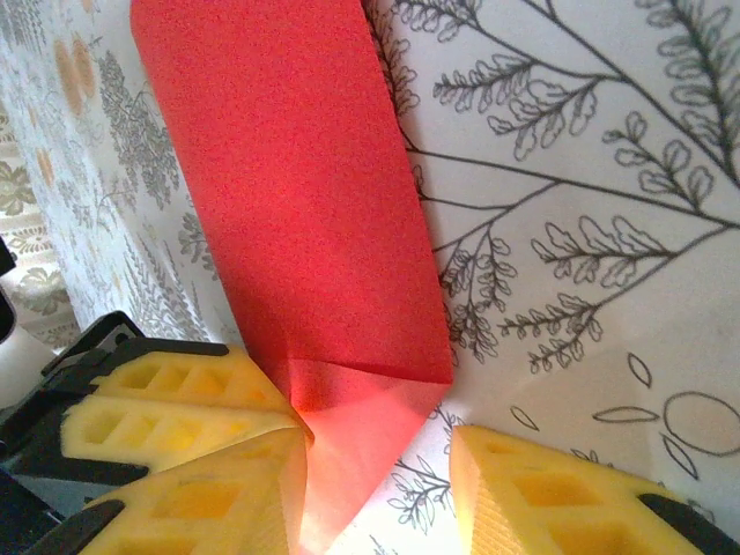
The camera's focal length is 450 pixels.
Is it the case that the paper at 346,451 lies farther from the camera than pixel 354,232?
Yep.
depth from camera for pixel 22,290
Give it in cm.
59.3
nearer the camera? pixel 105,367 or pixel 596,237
pixel 596,237
